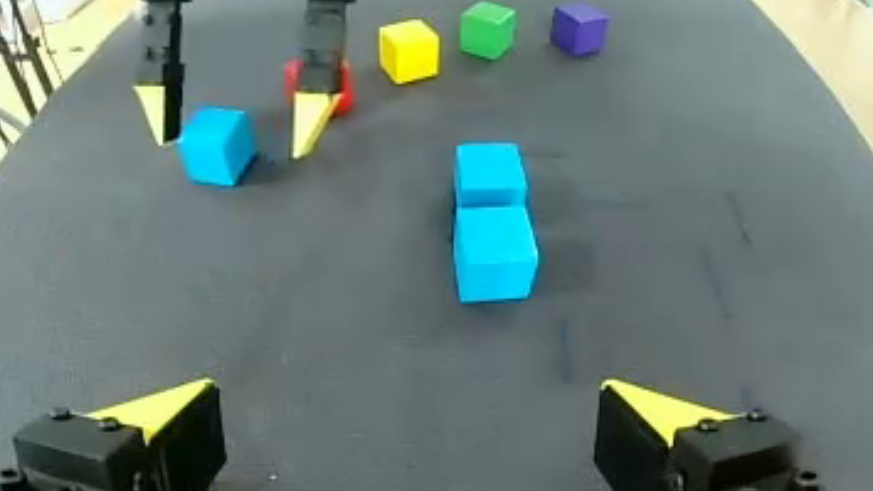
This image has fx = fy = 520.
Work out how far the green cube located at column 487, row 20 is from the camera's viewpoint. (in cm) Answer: 35 cm, roughly.
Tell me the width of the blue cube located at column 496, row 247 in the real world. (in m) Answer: Best guess: 0.03 m.
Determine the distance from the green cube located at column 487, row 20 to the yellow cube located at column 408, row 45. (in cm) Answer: approx 6 cm
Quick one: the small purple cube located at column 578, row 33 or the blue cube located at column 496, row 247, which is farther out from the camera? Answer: It's the small purple cube.
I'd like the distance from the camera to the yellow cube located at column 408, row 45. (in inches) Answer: Roughly 13 in.
